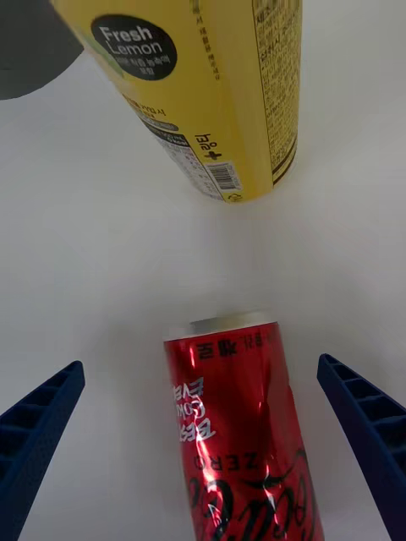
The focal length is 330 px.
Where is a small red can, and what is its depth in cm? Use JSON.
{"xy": [237, 423], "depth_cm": 12.2}
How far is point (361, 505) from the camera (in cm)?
15.4
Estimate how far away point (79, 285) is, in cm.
20.5
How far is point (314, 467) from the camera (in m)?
0.160
